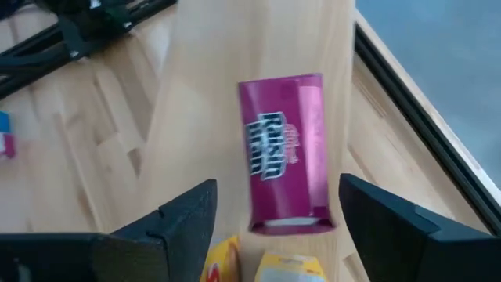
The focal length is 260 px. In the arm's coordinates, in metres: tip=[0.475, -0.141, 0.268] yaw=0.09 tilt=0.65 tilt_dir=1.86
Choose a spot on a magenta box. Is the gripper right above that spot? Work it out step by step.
Magenta box: at (286, 153)
Spot straight below the gripper: (280, 184)
Gap right in the picture ≈ 0.004 m
Gap up in the picture ≈ 0.013 m
Picture right, in the arm's axes = (cos(yaw), sin(yaw)) = (cos(0.09), sin(0.09)) = (0.996, 0.090)
Picture up, in the arm's axes = (-sin(yaw), cos(yaw)) = (-0.090, 0.996)
Move = gap right × picture right + gap up × picture up = 0.004 × (0.996, 0.090) + 0.013 × (-0.090, 0.996) = (0.003, 0.013) m
New position = tip + move = (0.475, -0.141) + (0.003, 0.013) = (0.478, -0.128) m
Distance to move = √(0.003² + 0.013²) = 0.013 m
Lined up (within 0.02 m)? 0.013 < 0.02, so yes
